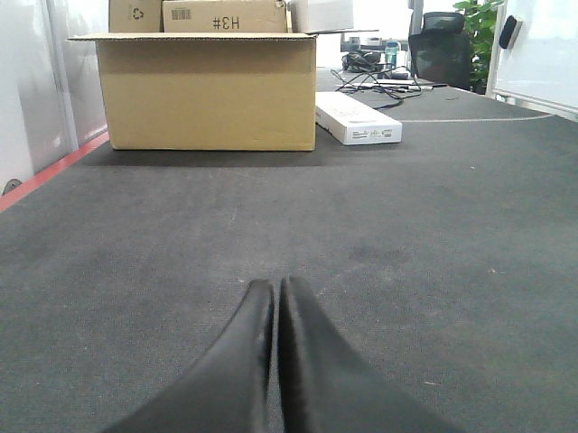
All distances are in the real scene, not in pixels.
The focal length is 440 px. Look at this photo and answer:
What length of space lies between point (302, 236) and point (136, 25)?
642 millimetres

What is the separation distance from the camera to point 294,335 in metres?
0.088

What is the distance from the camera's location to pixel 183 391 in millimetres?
67

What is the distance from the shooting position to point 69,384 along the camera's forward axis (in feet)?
1.104

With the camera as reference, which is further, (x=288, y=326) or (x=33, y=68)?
(x=33, y=68)

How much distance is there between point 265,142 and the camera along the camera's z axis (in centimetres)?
97.2

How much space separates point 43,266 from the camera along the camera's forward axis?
0.506 m

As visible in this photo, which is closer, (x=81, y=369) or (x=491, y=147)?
(x=81, y=369)

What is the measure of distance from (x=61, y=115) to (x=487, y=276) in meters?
0.924

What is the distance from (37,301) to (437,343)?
1.239 ft

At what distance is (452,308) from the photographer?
426 millimetres

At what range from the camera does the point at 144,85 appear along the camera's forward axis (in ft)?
3.024

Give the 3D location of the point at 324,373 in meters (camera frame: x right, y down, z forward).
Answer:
(0.007, 0.029, 0.073)

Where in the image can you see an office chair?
(441, 59)

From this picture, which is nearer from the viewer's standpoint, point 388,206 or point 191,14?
point 388,206

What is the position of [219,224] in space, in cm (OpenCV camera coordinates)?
(-8.6, 3.8, 61.4)

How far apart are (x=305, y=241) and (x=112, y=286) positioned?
23.1cm

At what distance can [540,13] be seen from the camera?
146.4 cm
